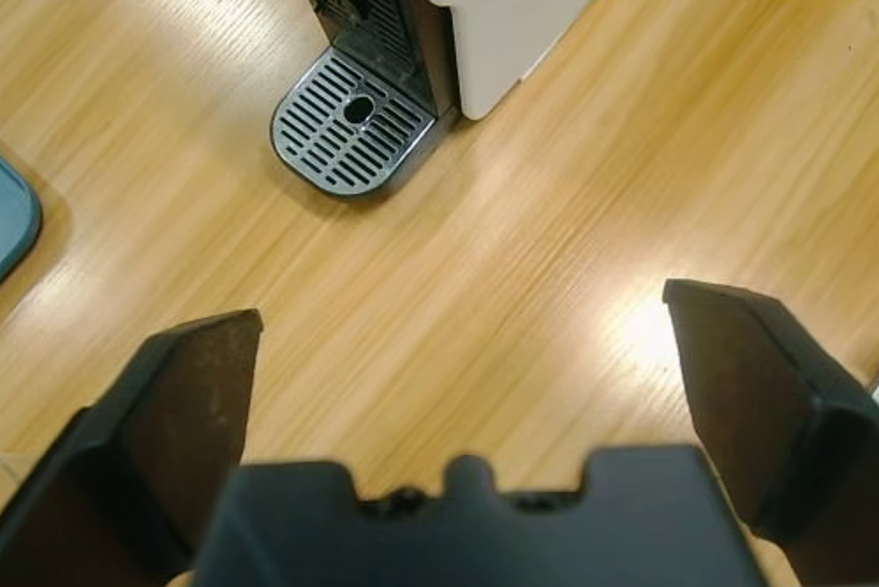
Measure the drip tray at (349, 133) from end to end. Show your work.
True size ~ 8.5 cm
Opposite edges: (291, 91), (405, 171)
Size in the image = sqrt((405 - 291)**2 + (171 - 91)**2) = 139 px
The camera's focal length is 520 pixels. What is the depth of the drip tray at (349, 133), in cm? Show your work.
Depth = focal length * true size / size in the image = 520 * 8.5 / 139 = 31.8 cm
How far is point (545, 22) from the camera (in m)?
0.302
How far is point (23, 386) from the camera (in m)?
0.314
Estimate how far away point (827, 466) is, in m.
0.076
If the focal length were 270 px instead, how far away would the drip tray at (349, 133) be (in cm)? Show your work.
Depth = focal length * true size / size in the image = 270 * 8.5 / 139 = 16.5 cm
